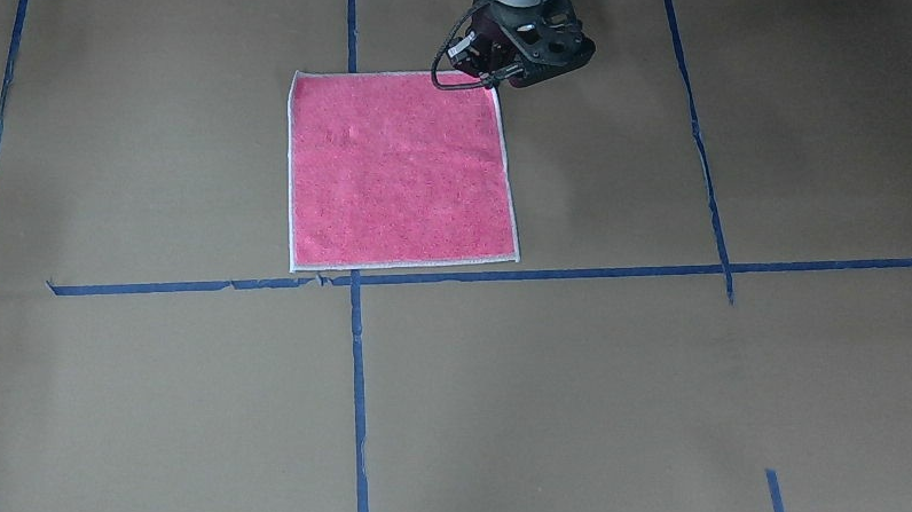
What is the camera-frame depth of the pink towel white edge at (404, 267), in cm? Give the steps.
Physical size ≈ 24.2 cm
Edge pixels: (291, 272), (518, 262)
Size in pixels = √((518 − 291)² + (272 − 262)²) = 227 px
Focal length ≈ 790 px
Depth = focal length × physical size ÷ size in pixels = 790 × 24.2 ÷ 227 = 84.2 cm
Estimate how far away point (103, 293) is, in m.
0.817
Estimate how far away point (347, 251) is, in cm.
84.5
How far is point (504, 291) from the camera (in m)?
0.838
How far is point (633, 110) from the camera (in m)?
0.932
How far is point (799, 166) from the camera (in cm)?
91.7
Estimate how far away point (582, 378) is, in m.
0.805
